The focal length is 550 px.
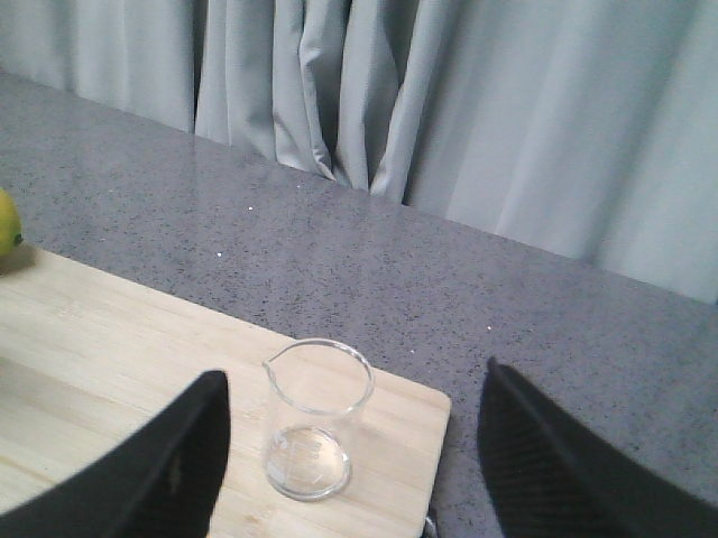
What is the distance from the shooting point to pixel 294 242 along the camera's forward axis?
0.508 meters

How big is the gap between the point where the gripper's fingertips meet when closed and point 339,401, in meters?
0.199

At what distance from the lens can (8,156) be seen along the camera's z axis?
0.551 m

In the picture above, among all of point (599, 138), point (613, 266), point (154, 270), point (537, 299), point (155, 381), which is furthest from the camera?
point (613, 266)

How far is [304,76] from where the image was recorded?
1.946 feet

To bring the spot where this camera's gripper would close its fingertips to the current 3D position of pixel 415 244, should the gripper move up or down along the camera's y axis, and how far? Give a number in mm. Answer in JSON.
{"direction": "up", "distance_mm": 44}

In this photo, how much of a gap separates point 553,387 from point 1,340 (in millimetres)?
351

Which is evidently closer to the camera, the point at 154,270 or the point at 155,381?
the point at 155,381

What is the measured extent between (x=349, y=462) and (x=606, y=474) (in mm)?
220

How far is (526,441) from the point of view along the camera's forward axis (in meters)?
0.090

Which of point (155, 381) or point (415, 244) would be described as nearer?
point (155, 381)

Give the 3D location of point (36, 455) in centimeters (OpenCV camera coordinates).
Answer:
(-14.9, 9.1, 25.3)

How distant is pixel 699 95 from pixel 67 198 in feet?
1.924

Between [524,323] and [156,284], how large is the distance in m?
0.297

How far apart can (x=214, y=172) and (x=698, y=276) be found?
52.1cm

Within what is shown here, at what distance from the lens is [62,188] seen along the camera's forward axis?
514 mm

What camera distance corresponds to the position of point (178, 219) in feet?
1.664

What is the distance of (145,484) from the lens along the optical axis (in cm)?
7.2

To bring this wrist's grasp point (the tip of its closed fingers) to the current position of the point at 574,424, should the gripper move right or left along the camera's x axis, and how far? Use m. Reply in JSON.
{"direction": "right", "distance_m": 0.033}

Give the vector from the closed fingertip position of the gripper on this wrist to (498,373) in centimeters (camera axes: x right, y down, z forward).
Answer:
(2.6, -0.9, -1.0)

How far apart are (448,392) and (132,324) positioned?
0.207m

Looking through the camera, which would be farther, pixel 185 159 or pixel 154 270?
pixel 185 159

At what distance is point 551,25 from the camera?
53.3 cm

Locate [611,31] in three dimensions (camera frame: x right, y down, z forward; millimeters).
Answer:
(225, -203, 500)

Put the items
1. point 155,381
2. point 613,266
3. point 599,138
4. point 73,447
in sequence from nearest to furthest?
point 73,447, point 155,381, point 599,138, point 613,266

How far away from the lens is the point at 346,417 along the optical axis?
0.777ft

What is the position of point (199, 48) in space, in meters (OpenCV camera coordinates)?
(-0.201, -0.255, 0.679)
